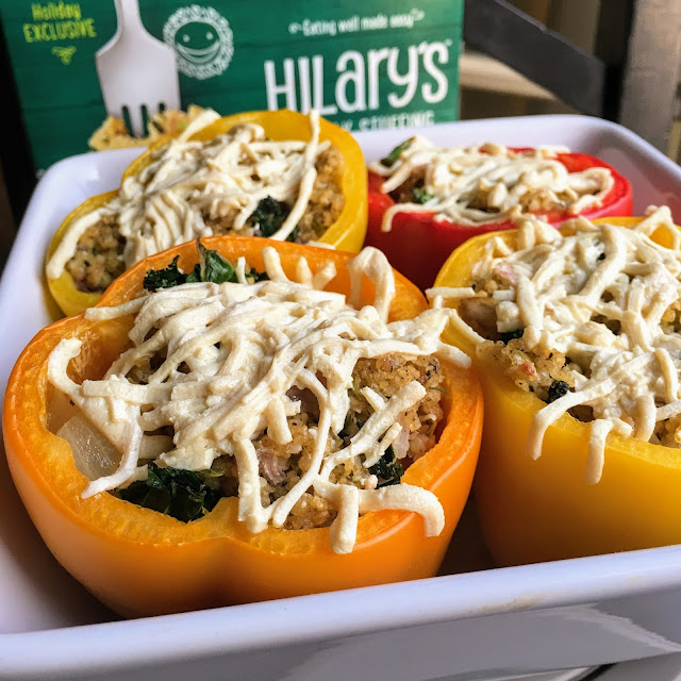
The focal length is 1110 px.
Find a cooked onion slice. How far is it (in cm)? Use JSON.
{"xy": [89, 448], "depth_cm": 21.7}
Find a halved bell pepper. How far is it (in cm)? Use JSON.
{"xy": [216, 543], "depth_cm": 20.3}
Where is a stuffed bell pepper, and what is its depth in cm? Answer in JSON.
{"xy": [246, 428], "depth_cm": 20.7}
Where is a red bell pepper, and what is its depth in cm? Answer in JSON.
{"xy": [446, 235], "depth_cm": 29.4}
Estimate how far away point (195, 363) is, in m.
0.219
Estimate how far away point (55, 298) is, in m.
0.285
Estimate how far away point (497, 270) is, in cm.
25.9
